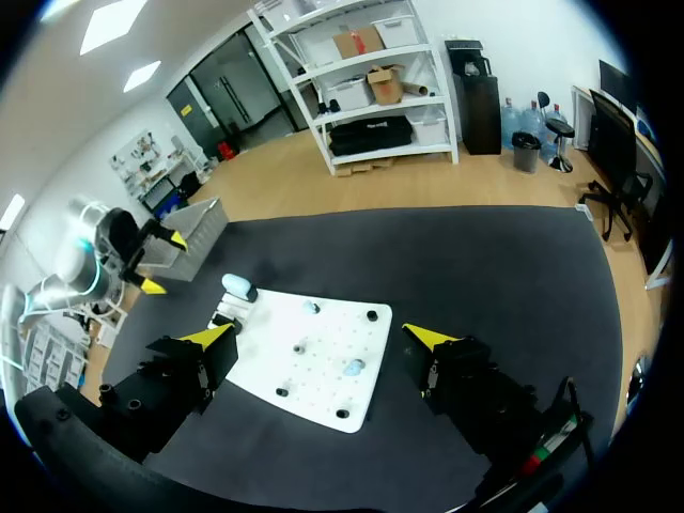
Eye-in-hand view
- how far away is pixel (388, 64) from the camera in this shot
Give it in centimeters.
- It's 141.4 cm away.
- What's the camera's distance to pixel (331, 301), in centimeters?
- Maybe 30.5 cm.
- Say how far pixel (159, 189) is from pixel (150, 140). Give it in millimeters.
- Looks like 1408 mm.
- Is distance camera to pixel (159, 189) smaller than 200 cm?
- no
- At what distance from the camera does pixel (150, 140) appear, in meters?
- 3.536 m, roughly.
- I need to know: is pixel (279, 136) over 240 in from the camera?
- no
